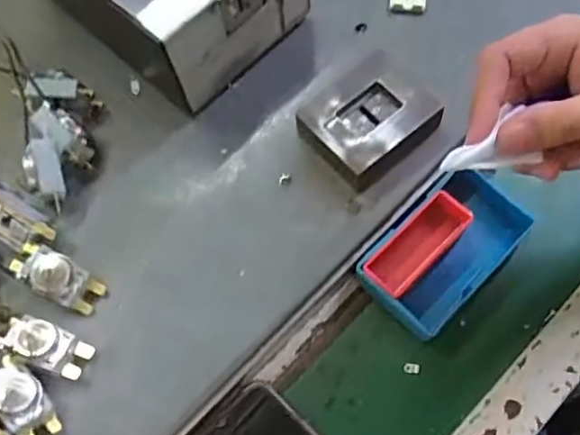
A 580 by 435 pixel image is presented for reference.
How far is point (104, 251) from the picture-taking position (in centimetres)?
41.1

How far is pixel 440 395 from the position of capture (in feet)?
1.266

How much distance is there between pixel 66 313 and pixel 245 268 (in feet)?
0.389

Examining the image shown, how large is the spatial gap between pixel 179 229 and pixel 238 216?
0.041m

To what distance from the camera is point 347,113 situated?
16.48 inches

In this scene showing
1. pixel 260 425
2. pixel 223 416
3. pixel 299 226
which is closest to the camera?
pixel 223 416

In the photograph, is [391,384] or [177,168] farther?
[177,168]

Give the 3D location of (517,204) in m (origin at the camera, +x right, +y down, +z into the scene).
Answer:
(0.159, -0.008, 0.407)

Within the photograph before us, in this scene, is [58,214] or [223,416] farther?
[58,214]

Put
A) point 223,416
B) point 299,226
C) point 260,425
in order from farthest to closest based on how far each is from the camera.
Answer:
point 260,425 → point 299,226 → point 223,416

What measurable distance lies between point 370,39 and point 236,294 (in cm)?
22.4

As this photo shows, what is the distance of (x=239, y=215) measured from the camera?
42.0 centimetres

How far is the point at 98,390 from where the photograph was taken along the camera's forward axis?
372 millimetres

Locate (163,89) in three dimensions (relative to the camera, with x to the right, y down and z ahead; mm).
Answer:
(-92, -92, 455)

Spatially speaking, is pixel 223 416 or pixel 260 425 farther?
pixel 260 425

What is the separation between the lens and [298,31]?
481 mm

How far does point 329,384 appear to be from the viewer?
392 millimetres

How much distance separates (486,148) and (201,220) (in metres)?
0.215

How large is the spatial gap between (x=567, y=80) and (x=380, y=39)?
0.659 feet

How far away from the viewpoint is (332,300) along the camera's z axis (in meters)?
0.414

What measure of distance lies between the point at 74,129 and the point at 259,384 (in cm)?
21.3

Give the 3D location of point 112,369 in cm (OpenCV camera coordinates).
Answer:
(-11.4, 9.8, 37.8)

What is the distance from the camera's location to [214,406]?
14.66 inches
